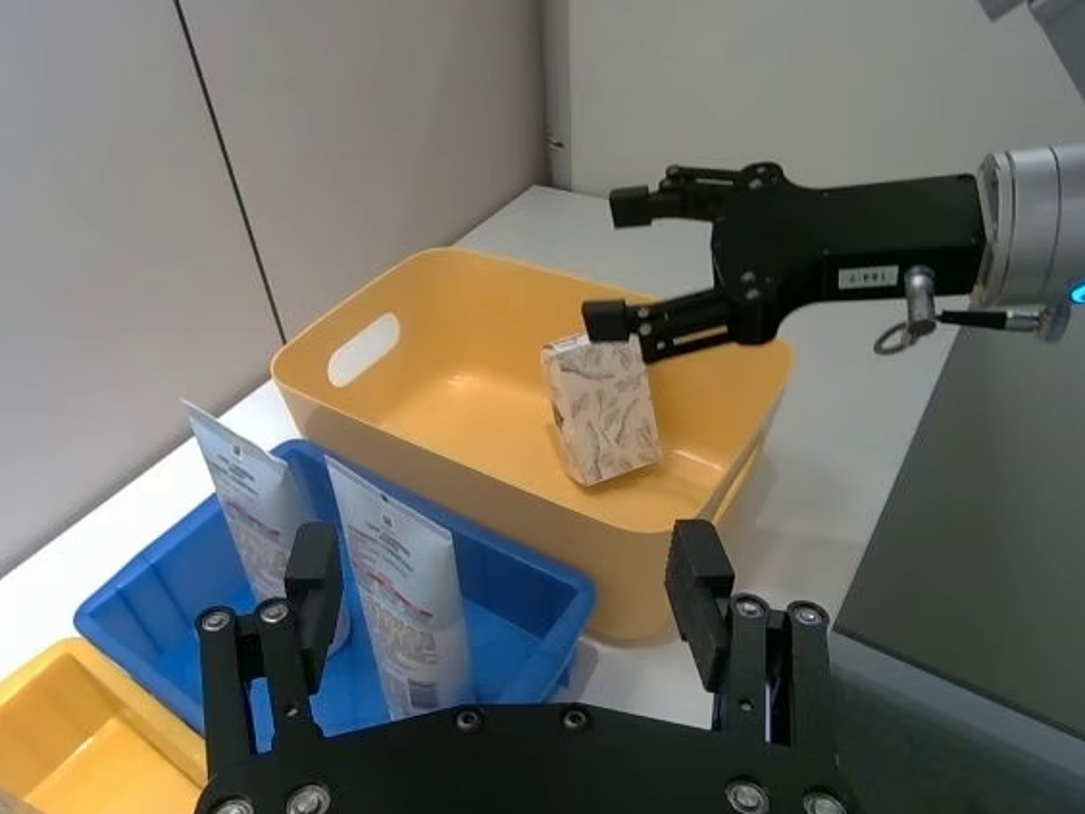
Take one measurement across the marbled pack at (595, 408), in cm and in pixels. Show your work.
Actual size ≈ 6.8 cm
Edge pixels: (553, 417), (651, 398)
Apparent size = √((651 - 553)² + (417 - 398)²) = 100 px
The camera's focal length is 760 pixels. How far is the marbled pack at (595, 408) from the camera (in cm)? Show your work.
Depth = focal length · actual size / apparent size = 760 · 6.8 / 100 = 51.7 cm
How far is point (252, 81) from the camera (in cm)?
55.3
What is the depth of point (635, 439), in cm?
53.4
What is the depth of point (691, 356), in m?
0.503
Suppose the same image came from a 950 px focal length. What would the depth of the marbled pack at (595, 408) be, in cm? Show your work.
Depth = focal length · actual size / apparent size = 950 · 6.8 / 100 = 64.6 cm
